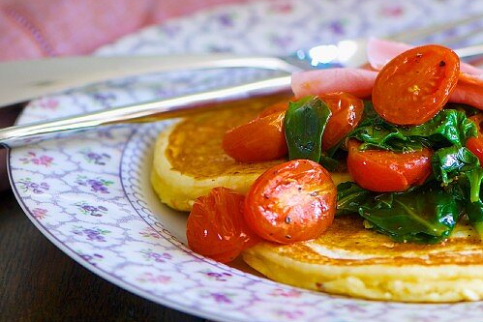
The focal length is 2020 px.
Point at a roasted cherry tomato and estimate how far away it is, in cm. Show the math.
Position in the image: (291, 202)
Opposite edges: (246, 222), (334, 184)
Size in pixels = √((334 - 246)² + (222 - 184)²) = 96 px
Real size ≈ 2.5 cm
Depth = focal length × real size / size in pixels = 2020 × 2.5 / 96 = 52.6 cm
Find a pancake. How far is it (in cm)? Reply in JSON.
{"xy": [457, 255], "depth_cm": 52.8}
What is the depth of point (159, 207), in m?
0.572
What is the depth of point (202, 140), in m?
0.593
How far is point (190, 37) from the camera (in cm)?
66.4
